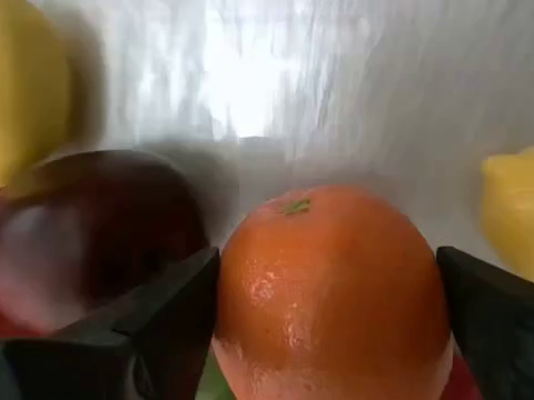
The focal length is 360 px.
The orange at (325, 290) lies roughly 32 millimetres from the fingertips.
